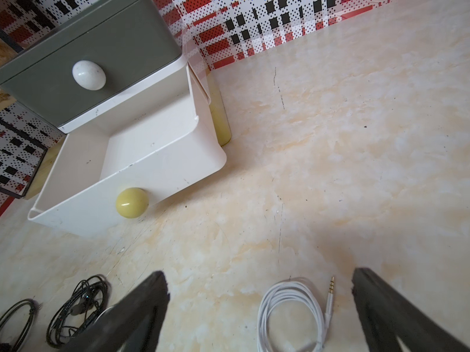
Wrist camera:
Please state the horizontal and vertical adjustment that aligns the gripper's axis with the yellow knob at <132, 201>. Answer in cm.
The gripper should go 13 centimetres to the left and 2 centimetres down.

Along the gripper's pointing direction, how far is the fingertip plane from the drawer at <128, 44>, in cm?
Still 20 centimetres.

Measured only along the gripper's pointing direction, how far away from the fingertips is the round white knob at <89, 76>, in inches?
7 inches ahead.

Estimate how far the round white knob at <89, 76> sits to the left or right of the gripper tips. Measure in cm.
Around 19 centimetres to the left.

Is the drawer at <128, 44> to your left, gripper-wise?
Yep

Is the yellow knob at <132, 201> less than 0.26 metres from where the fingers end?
Yep

